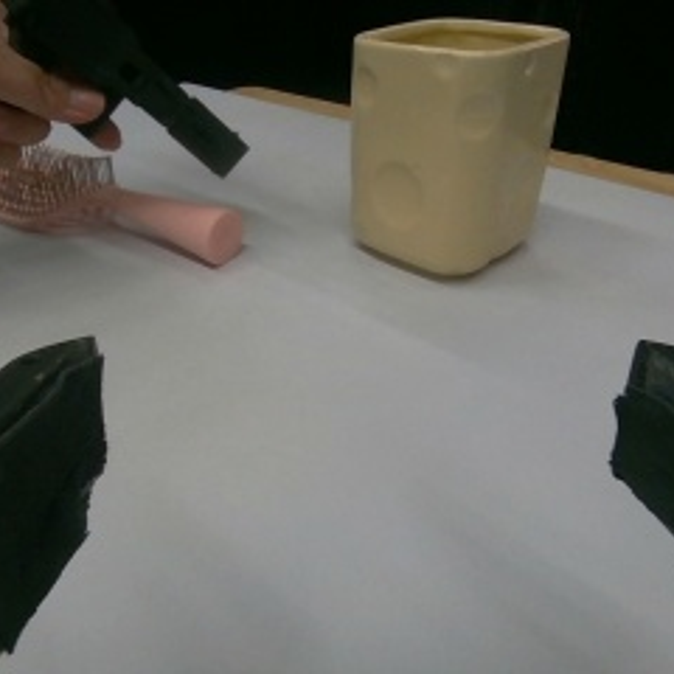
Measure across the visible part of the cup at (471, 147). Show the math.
Actual size: about 9.6 cm
Edge pixels: (352, 147), (549, 147)
Apparent size = 549 - 352 = 197 px
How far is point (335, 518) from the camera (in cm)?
19.5
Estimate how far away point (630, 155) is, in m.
1.684
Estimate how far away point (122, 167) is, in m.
0.475
